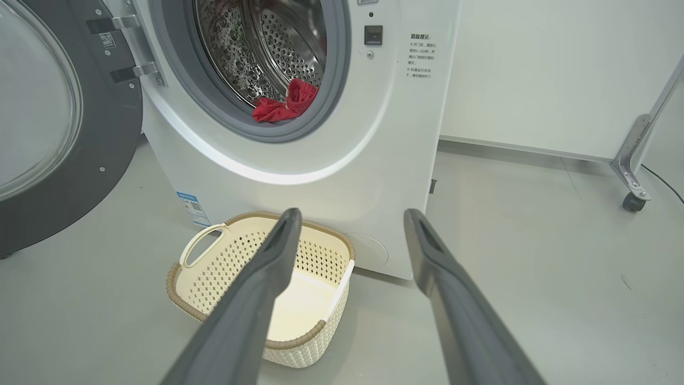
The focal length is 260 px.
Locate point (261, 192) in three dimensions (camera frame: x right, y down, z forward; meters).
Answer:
(-0.159, -0.038, 0.516)

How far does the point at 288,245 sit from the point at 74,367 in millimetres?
654

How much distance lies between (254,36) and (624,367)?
41.97 inches

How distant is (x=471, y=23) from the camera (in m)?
0.734

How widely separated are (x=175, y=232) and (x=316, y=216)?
0.472 meters

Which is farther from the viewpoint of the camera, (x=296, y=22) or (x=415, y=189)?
(x=296, y=22)

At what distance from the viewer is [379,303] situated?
540 mm

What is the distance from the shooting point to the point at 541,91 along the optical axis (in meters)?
0.764

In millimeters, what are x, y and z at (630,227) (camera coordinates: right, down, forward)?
(790, 45, 667)

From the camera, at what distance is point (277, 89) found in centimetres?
73.0

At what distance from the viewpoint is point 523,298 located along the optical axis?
1.740 feet

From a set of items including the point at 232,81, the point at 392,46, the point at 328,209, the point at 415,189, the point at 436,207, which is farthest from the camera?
the point at 436,207

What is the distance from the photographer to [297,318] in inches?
20.06

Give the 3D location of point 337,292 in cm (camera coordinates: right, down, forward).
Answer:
(-0.6, 12.2, 38.8)

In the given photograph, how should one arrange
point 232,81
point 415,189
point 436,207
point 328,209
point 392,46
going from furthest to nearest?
point 436,207
point 232,81
point 328,209
point 415,189
point 392,46

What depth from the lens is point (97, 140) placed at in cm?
39.4

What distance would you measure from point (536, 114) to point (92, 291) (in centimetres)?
131.0

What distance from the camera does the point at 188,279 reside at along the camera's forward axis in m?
0.448

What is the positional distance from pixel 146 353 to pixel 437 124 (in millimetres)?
633

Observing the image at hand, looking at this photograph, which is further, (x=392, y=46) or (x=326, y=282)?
(x=326, y=282)

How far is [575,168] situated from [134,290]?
54.83 inches

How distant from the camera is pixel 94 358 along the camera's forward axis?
46.1 cm
